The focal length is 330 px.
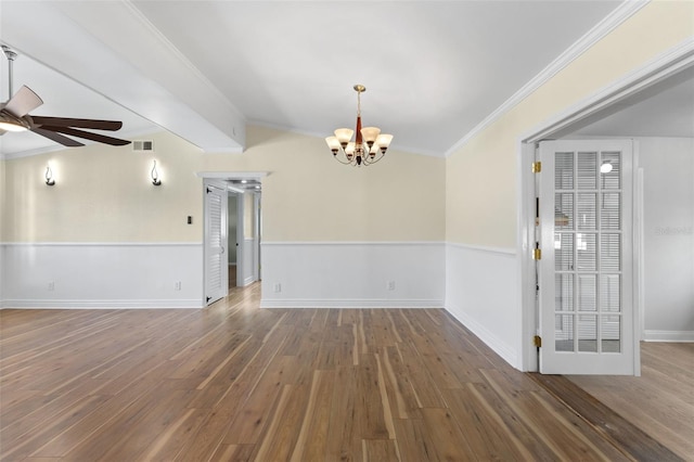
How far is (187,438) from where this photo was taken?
6.91ft

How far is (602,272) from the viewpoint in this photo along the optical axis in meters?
2.98

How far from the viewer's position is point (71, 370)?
124 inches

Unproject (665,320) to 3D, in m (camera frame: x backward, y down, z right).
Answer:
(-4.05, 1.09, 3.87)

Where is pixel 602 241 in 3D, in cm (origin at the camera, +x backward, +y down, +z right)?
(-299, 9, 229)

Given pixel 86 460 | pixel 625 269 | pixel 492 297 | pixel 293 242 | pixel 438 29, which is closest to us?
pixel 86 460

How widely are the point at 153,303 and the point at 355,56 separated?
509 cm

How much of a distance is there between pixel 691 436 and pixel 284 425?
2.61 meters

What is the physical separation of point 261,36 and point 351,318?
12.3 ft

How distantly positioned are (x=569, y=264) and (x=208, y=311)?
16.3ft

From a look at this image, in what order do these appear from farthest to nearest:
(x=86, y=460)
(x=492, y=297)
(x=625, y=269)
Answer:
(x=492, y=297) > (x=625, y=269) > (x=86, y=460)

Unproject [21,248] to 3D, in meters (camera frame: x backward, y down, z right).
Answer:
(-5.70, 0.31, -5.57)

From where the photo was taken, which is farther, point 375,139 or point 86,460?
point 375,139

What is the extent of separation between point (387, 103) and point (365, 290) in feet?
9.93

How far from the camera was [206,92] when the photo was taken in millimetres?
3959

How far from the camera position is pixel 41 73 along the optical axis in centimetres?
335

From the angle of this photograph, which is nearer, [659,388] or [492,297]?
[659,388]

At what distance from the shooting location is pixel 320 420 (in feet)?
7.54

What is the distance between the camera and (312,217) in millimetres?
5629

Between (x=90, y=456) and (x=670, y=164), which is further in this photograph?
(x=670, y=164)

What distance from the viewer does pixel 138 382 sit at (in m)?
2.90

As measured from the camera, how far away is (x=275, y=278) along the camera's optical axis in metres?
5.63

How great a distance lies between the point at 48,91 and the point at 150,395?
3588 mm
